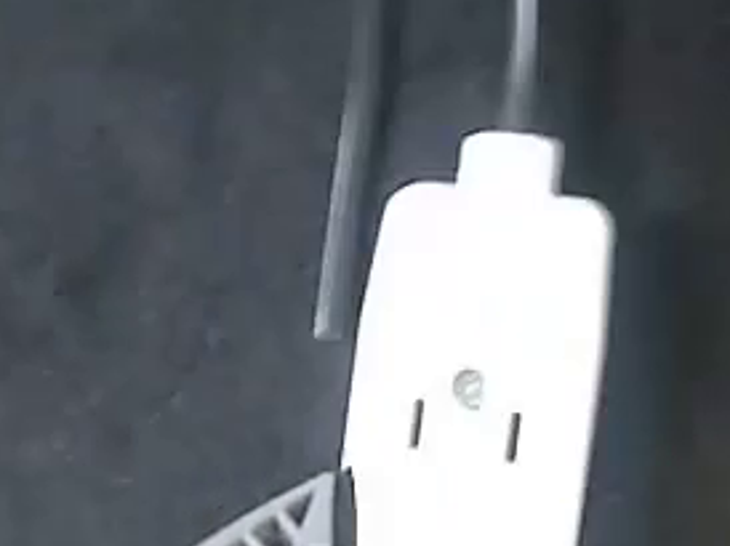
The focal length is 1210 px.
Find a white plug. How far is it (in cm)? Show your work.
Pixel: (480, 350)
Endpoints: (357, 347), (599, 380)
Size in pixels = sqrt((599 - 357)**2 + (380 - 347)**2) = 244 px
Actual size ~ 2.8 cm
Distance from the camera = focal length * actual size / size in pixels = 1210 * 2.8 / 244 = 13.9 cm
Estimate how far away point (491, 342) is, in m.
0.14
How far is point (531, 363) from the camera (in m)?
0.14
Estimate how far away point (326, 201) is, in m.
0.17
